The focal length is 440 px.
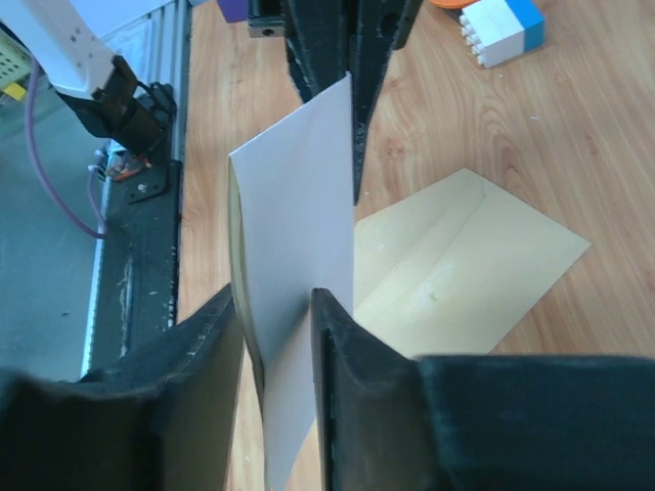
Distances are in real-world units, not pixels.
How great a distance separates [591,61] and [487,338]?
0.948 ft

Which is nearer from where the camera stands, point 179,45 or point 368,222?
point 368,222

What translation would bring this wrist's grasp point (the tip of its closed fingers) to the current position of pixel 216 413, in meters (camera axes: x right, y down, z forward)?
(-0.007, 0.020, -0.053)

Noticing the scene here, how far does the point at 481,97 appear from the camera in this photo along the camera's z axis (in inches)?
18.30

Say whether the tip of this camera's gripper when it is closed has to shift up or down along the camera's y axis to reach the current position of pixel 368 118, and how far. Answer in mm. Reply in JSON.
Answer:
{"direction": "up", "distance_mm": 70}

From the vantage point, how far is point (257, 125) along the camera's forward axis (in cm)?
56.4

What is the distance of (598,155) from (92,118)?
0.536 metres

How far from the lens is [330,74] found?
0.568ft

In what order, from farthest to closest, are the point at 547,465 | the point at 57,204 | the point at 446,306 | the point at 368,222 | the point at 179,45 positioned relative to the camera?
the point at 179,45
the point at 57,204
the point at 368,222
the point at 446,306
the point at 547,465

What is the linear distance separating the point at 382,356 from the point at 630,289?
0.348 m

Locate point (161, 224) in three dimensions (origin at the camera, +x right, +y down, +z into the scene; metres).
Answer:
(-0.215, -0.027, 0.552)

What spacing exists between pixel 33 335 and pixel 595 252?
0.650 m

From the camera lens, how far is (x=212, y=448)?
0.090 m

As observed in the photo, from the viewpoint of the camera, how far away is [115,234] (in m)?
0.574

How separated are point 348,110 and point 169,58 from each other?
63.6 cm

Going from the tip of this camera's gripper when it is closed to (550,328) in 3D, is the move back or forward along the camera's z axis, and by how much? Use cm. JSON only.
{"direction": "forward", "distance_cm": 21.4}

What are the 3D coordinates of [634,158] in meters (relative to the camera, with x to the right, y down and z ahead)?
(0.260, -0.075, 0.391)

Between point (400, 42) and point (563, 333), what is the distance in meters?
0.267

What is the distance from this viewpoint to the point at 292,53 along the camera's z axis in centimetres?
21.1

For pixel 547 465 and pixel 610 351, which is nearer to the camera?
pixel 547 465

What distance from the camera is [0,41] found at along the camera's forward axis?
0.739 m

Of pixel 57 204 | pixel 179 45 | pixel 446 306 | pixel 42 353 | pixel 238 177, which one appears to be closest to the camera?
pixel 238 177

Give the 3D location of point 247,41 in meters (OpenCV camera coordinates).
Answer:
(-0.119, -0.303, 0.639)

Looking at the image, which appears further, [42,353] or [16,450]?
[42,353]

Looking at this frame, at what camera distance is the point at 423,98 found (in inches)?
19.29

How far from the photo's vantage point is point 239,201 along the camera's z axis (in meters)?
0.108

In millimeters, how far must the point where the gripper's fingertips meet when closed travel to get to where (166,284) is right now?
405
